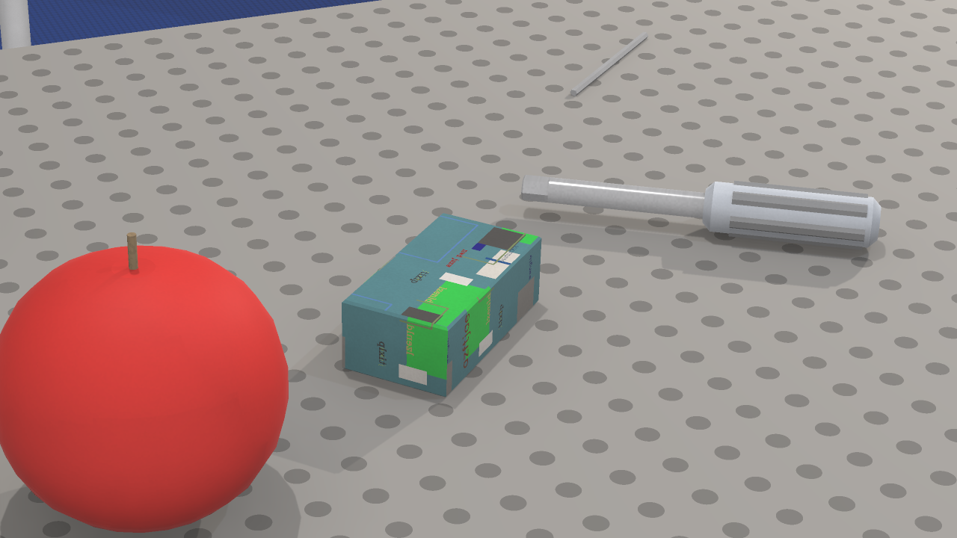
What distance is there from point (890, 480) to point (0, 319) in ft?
0.965

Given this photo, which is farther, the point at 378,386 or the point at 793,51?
the point at 793,51

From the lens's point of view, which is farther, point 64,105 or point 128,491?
point 64,105

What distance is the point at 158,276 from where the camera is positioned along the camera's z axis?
0.549m

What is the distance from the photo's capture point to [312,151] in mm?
798

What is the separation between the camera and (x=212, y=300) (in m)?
0.548

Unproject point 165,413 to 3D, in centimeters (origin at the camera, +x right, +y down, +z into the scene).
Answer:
(-8.2, 3.8, 53.1)

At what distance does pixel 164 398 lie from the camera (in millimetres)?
531

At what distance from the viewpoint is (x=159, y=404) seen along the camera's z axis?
1.741 ft

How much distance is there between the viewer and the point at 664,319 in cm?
68.9

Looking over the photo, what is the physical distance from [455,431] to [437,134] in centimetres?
21.8

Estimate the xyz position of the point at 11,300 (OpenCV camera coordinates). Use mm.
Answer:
(-158, 11, 687)

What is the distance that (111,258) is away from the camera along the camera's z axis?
558mm

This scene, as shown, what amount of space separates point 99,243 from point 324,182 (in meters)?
0.093

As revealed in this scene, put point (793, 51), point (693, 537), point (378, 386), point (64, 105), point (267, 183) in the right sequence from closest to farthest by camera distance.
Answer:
point (693, 537)
point (378, 386)
point (267, 183)
point (64, 105)
point (793, 51)

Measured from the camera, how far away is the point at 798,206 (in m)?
0.729

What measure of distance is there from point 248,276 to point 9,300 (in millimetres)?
82
